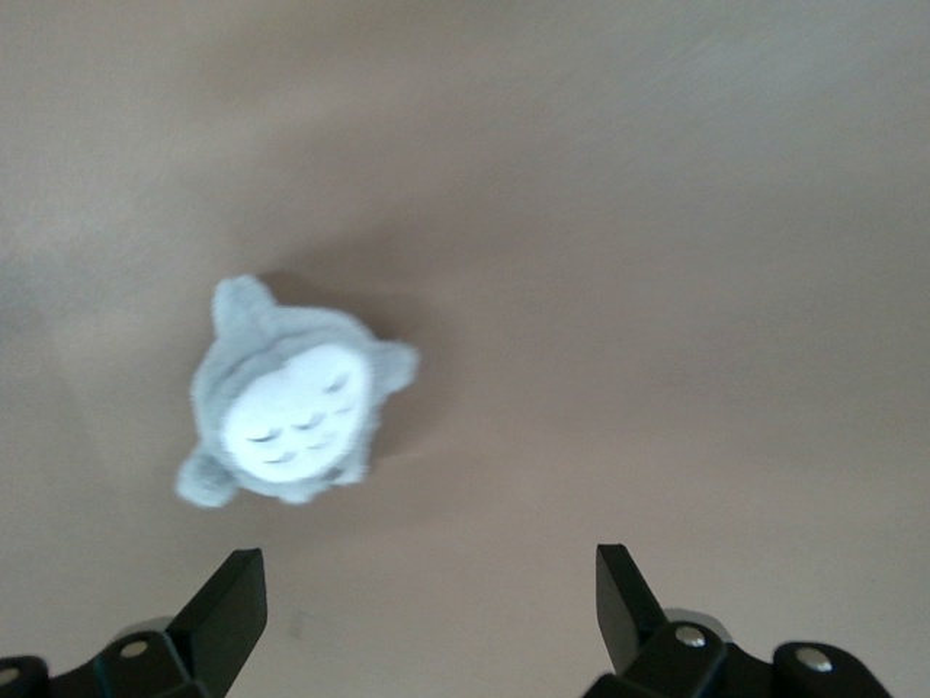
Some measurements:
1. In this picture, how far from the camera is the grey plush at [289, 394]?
24.6 cm.
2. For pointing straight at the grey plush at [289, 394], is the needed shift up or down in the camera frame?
Up.
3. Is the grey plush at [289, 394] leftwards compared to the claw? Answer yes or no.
Yes.
